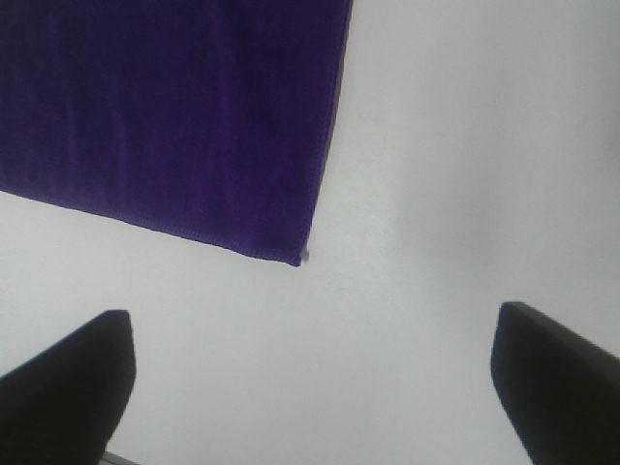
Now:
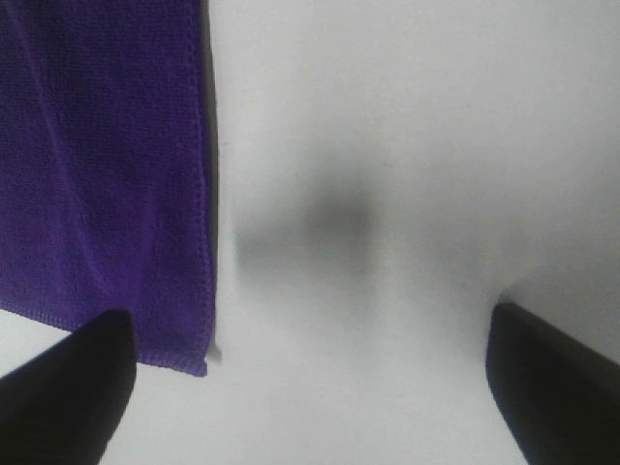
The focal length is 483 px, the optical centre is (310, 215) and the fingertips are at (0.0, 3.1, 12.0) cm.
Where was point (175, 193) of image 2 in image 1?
[304, 143]
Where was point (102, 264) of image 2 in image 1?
[236, 191]
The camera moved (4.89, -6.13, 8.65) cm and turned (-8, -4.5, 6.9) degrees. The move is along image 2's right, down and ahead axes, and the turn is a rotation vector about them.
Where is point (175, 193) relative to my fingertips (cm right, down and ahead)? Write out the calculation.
Same point in image 1: (304, 143)
Lens distortion: small
Corrected for the turn = (304, 143) rotated by (8, 4.5, -6.9) degrees = (329, 71)
Shift in x = 329 - 175 = 154 px
Pixels from centre = 329 - 310 = 19 px
Depth = (focal length · move right - pixels from centre · move ahead) / shift = (483 · 4.89 - 19 · 8.65) / 154 = (2361.87 - 164.35) / 154 = 2197.52 / 154 = 14.3 cm
Right of the camera = (x - centre x) · depth / focal length = (175 - 310) · 14.3 / 483 = -4.0 cm
Down from the camera = (y - centre y) · depth / focal length = (193 - 215) · 14.3 / 483 = -0.7 cm
Offset = (right, down, depth) - fingertips = (-4.0, -0.7, 14.3) - (0.0, 3.1, 12.0) = (-4.0, -3.8, 2.3) cm
Between the fingers? no
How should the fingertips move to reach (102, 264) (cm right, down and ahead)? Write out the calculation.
Same point in image 1: (236, 191)
Lens distortion: small
Corrected for the turn = (236, 191) rotated by (8, 4.5, -6.9) degrees = (267, 130)
Shift in x = 267 - 102 = 165 px
Pixels from centre = 267 - 310 = -43 px
Depth = (focal length · move right - pixels from centre · move ahead) / shift = (483 · 4.89 - (-43) · 8.65) / 165 = (2361.87 - (-371.95)) / 165 = 2733.82 / 165 = 16.6 cm
Right of the camera = (x - centre x) · depth / focal length = (102 - 310) · 16.6 / 483 = -7.1 cm
Down from the camera = (y - centre y) · depth / focal length = (264 - 215) · 16.6 / 483 = 1.7 cm
Offset = (right, down, depth) - fingertips = (-7.1, 1.7, 16.6) - (0.0, 3.1, 12.0) = (-7.1, -1.4, 4.6) cm
Between the fingers? no
